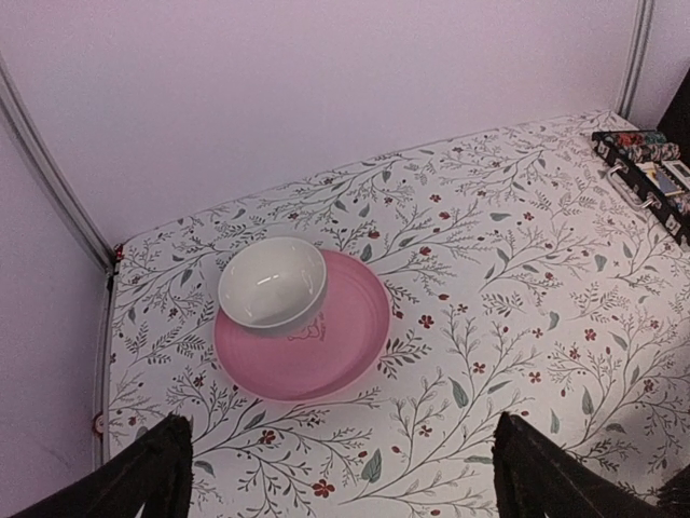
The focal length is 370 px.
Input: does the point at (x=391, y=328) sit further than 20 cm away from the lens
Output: yes
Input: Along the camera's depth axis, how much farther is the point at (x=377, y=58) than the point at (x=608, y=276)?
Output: approximately 10 cm
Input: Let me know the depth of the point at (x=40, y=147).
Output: approximately 39 cm
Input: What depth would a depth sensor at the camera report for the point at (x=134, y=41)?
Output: approximately 36 cm
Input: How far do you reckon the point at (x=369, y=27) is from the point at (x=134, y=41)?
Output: approximately 32 cm
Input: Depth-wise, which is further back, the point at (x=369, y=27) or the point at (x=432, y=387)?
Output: the point at (x=369, y=27)
